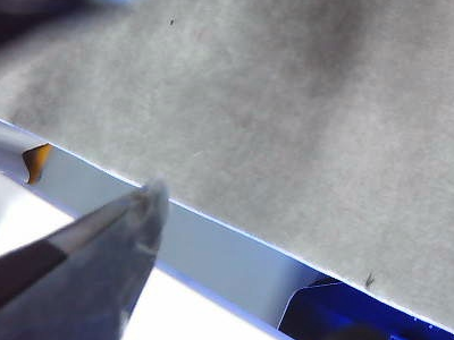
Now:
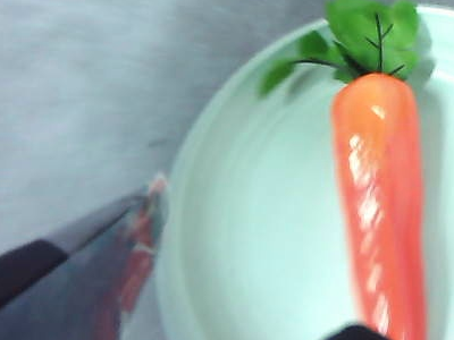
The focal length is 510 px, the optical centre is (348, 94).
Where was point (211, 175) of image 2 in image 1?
[203, 26]
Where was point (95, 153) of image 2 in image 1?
[141, 38]
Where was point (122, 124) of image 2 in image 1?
[151, 20]
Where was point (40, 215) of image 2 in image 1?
[119, 77]
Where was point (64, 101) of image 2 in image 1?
[117, 20]
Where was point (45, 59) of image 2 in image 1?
hidden
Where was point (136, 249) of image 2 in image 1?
on the gripper
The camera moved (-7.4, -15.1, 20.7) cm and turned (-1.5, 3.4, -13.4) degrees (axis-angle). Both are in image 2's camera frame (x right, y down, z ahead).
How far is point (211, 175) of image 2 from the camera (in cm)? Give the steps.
Match in image 1: (203, 26)
Lens distortion: small
Without the rotation = (203, 26) rotated by (1.5, -3.4, 13.4) degrees = (191, -25)
Disparity in y = -25 − 175 = -200 px
Pixels from centre = -25 − 94 = -119 px
Depth = (focal length × move down − pixels from centre × move ahead) / disparity = (510 × (-15.1) − (-119) × 20.7) / (-200) = (-7701 − (-2463.3)) / (-200) = -5237.7 / (-200) = 26.2 cm
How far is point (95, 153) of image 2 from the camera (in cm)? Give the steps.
Match in image 1: (141, 38)
Lens distortion: small
Without the rotation = (141, 38) rotated by (1.5, -3.4, 13.4) degrees = (125, -29)
Disparity in y = -29 − 153 = -182 px
Pixels from centre = -29 − 94 = -123 px
Depth = (focal length × move down − pixels from centre × move ahead) / disparity = (510 × (-15.1) − (-123) × 20.7) / (-182) = (-7701 − (-2546.1)) / (-182) = -5154.9 / (-182) = 28.3 cm
